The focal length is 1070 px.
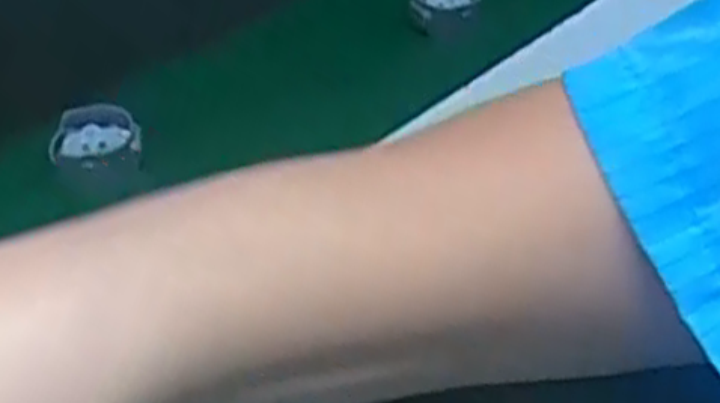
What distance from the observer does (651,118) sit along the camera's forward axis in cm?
21.4

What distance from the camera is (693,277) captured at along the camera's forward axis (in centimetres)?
21.3

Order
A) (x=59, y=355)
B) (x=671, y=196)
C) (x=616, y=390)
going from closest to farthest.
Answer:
(x=59, y=355), (x=671, y=196), (x=616, y=390)

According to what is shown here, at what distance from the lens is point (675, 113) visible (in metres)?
0.212

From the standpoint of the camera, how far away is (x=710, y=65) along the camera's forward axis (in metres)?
0.214

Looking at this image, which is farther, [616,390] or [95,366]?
[616,390]

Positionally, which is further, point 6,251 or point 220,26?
point 220,26

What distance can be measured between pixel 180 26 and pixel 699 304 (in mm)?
1448

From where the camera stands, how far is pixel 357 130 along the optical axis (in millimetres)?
1374

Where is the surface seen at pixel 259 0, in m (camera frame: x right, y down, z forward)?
(-0.136, -0.274, 1.473)

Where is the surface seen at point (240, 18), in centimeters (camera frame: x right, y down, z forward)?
(-16.5, -25.4, 149.9)

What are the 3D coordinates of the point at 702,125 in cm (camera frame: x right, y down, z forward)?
(6.9, -1.5, 21.1)

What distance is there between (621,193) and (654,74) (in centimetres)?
2.7

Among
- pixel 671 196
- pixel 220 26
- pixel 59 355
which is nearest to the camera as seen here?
pixel 59 355

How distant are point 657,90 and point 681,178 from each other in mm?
19

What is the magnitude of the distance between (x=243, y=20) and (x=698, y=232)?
4.420ft

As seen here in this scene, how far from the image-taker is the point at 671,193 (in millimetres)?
213

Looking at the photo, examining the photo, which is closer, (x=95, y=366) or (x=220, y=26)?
(x=95, y=366)

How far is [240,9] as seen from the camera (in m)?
1.519

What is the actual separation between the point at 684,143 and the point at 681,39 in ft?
0.091

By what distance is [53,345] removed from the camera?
0.164 m

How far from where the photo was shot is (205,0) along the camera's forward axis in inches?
60.97

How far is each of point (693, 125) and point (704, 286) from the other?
33 millimetres
